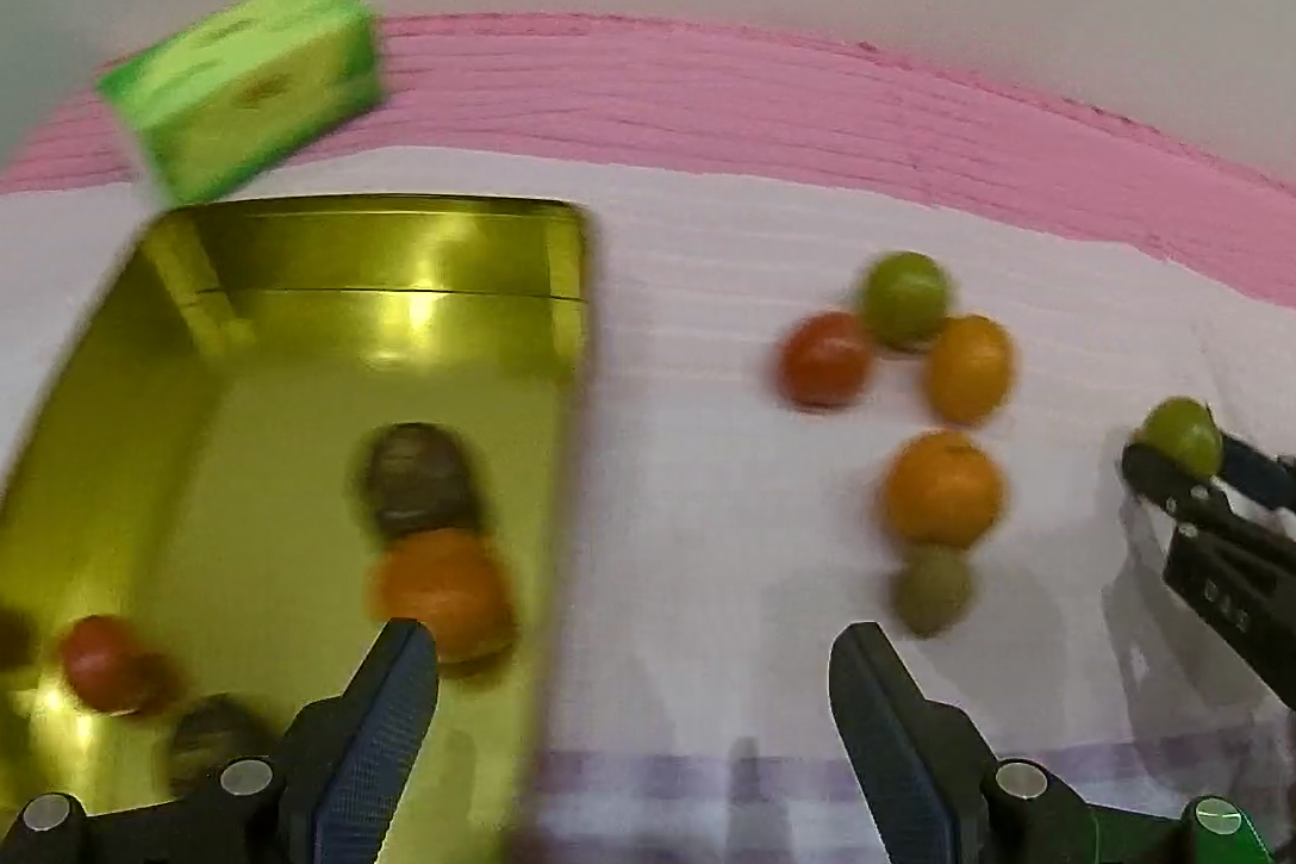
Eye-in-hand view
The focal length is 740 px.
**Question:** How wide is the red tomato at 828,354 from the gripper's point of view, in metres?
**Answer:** 0.032 metres

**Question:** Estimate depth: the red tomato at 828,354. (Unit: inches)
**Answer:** 9.2 inches

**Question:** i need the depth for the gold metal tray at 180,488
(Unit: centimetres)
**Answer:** 22.1 centimetres

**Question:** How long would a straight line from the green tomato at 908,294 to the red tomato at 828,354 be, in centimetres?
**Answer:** 4.3 centimetres

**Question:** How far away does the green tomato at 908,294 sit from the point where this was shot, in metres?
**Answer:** 0.246 metres

